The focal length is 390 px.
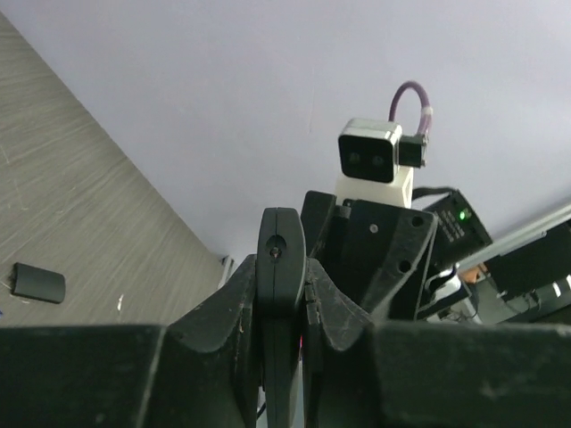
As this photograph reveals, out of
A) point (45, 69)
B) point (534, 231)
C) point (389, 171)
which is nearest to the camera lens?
point (389, 171)

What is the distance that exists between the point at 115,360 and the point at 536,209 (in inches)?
37.57

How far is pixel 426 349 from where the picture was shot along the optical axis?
3.3cm

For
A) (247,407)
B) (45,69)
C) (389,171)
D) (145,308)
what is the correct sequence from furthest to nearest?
(45,69), (145,308), (389,171), (247,407)

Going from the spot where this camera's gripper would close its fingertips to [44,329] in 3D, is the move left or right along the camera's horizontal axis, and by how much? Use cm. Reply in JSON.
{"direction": "left", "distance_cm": 1.9}

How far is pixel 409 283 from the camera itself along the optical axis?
253 millimetres

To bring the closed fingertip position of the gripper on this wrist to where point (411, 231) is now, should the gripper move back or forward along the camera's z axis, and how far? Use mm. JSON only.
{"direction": "forward", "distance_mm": 101}

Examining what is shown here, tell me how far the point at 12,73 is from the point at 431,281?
656 millimetres

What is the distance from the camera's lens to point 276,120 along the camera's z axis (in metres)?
0.73

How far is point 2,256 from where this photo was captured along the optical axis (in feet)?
1.36

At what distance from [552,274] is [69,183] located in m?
1.13

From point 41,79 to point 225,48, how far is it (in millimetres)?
309

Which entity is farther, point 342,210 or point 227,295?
point 342,210

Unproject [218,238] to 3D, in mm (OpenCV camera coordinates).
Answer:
(-145, 53, 834)

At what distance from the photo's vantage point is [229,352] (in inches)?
2.43

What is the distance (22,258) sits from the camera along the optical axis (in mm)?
434

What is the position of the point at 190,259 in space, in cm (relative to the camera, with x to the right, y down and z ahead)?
(-18.1, 8.7, 73.4)

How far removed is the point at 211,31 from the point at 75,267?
1.463 feet

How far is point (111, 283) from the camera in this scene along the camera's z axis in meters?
0.53

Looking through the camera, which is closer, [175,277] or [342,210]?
[342,210]

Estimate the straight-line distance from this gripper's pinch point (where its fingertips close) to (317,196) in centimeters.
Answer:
14.4

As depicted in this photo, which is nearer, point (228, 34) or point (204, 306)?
point (204, 306)

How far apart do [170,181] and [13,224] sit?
13.72 inches

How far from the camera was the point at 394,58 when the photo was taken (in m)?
0.69

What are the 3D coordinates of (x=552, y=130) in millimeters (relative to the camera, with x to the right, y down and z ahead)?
(520, -162, 741)

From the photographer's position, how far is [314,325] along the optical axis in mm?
81

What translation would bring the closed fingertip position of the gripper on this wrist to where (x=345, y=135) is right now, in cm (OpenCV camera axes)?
(4.6, -7.6, 12.9)
